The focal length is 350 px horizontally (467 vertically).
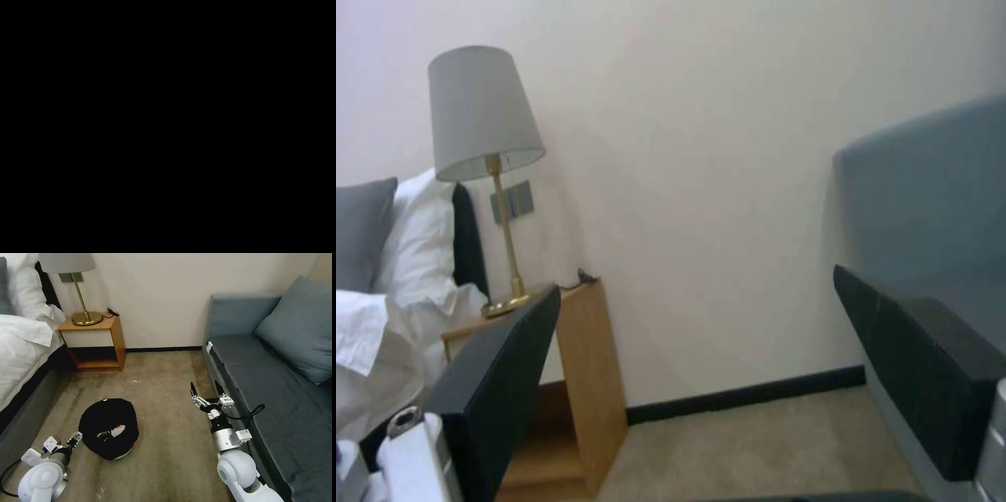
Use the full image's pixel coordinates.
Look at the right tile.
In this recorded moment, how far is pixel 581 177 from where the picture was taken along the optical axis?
124.3cm

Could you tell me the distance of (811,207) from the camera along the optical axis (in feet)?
3.559

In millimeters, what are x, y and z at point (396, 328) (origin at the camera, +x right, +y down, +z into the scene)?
(-659, 146, 814)

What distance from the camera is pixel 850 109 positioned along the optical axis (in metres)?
1.036

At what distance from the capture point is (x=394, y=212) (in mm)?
1146

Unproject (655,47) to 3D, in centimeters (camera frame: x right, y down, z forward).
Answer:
(-5.0, -50.0, 113.9)

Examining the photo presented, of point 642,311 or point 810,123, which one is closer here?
point 810,123

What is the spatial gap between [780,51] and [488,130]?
2.902 ft

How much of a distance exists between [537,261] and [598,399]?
483mm

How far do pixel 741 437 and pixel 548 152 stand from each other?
988mm

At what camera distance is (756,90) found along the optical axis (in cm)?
108.8

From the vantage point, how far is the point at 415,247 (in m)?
1.158

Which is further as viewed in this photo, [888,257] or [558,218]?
[558,218]

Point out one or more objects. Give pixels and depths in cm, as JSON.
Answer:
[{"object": "wall", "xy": [709, 377], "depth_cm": 120.5}]

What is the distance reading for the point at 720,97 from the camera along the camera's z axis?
43.83 inches

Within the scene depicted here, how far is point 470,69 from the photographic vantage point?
3.158ft

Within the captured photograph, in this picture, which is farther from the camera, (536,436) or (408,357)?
(536,436)

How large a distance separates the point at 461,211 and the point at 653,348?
0.825m
